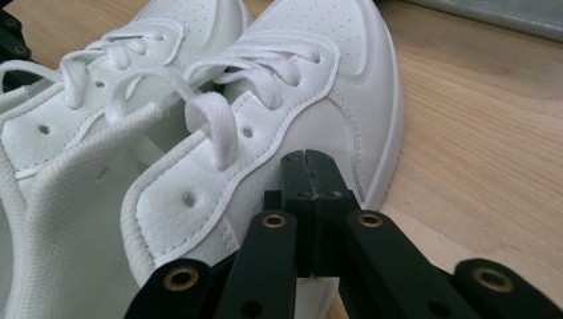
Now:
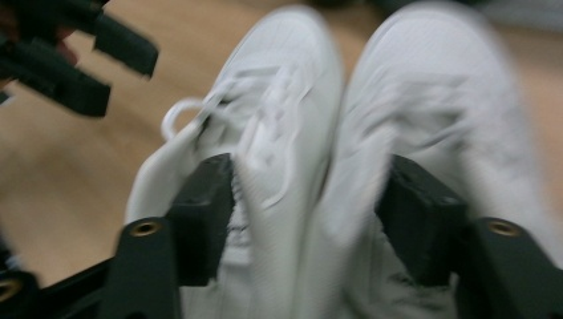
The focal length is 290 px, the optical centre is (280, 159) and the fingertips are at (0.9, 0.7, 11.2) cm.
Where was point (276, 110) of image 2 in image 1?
[105, 77]
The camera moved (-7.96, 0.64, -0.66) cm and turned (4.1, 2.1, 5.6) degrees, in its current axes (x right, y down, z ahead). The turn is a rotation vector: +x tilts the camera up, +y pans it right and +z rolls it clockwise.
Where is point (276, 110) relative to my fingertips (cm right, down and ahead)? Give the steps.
In image 1: (105, 77)
Lens distortion: small
Corrected for the turn = (105, 77) rotated by (-4.1, -2.1, -5.6) degrees = (87, 115)
Parallax in x = 87 − 276 = -189 px
Pixels from centre = 87 − 280 = -193 px
Depth = (focal length × move right − pixels from centre × move ahead) / parallax = (290 × (-7.96) − (-193) × (-0.66)) / (-189) = (-2308.4 − 127.38) / (-189) = -2435.78 / (-189) = 12.9 cm
Right of the camera = (x − centre x) × depth / focal length = (276 − 280) × 12.9 / 290 = -0.2 cm
Down from the camera = (y − centre y) × depth / focal length = (110 − 159) × 12.9 / 290 = -2.2 cm
Offset = (right, down, depth) − fingertips = (-0.2, -2.2, 12.9) − (0.9, 0.7, 11.2) = (-1.1, -2.9, 1.7) cm
Between the fingers? no
